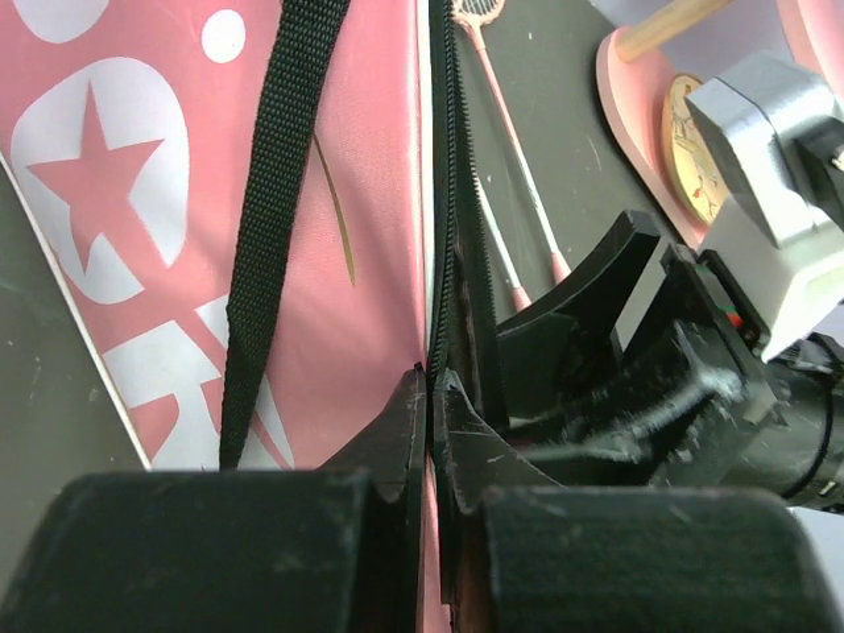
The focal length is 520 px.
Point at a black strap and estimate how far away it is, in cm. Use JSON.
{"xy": [309, 29], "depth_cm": 13.7}
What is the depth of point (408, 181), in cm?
13.5
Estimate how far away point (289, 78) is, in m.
0.143
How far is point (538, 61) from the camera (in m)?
0.513
